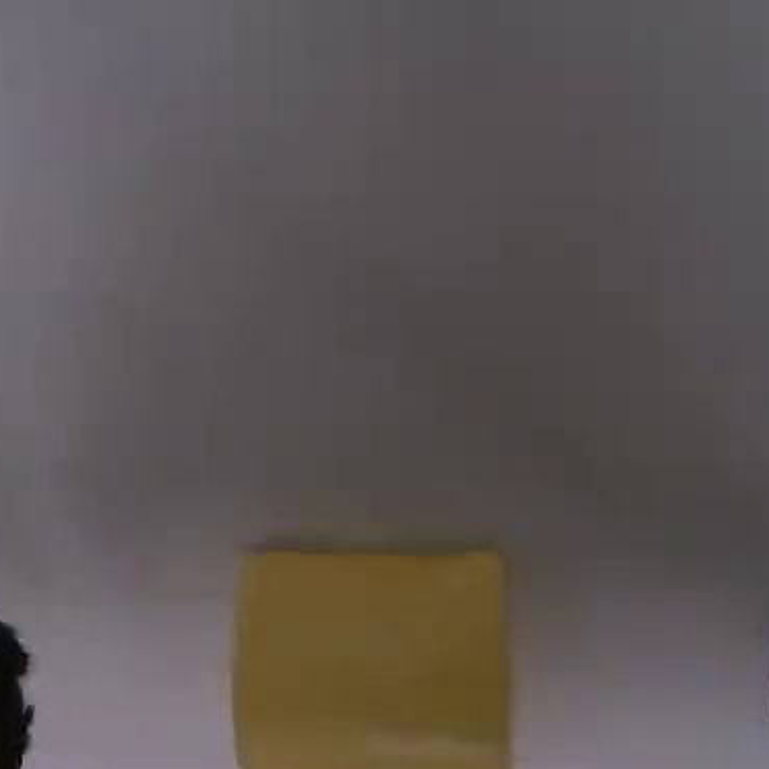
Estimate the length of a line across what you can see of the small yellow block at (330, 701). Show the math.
Real size ≈ 3.2 cm
Edges: (232, 701), (509, 701)
Size in the image = 509 - 232 = 277 px
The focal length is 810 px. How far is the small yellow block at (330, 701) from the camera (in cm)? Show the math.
Distance = focal length × real size / size in the image = 810 × 3.2 / 277 = 9.4 cm
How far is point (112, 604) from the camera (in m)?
0.12
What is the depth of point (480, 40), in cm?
7.0
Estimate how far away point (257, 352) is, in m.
0.09
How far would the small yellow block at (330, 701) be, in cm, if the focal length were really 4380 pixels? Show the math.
Distance = focal length × real size / size in the image = 4380 × 3.2 / 277 = 50.6 cm
